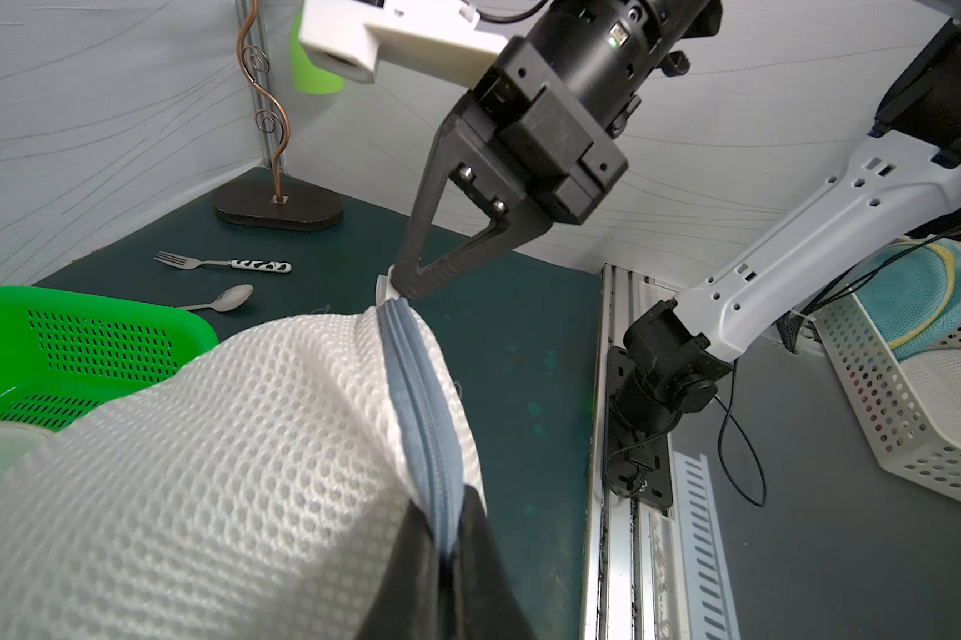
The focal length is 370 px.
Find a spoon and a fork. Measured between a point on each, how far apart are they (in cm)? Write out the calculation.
Spoon: pixel (236, 294), depth ≈ 49.2 cm
Fork: pixel (180, 261), depth ≈ 54.0 cm
Offset in the image plane ≈ 11.6 cm
Depth offset = 54.0 - 49.2 = 4.8 cm
Distance = sqrt(offset in the image plane^2 + depth offset^2) = sqrt(11.6^2 + 4.8^2) = 12.6 cm
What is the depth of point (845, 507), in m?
0.416
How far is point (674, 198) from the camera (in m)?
0.601
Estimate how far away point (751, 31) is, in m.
0.463
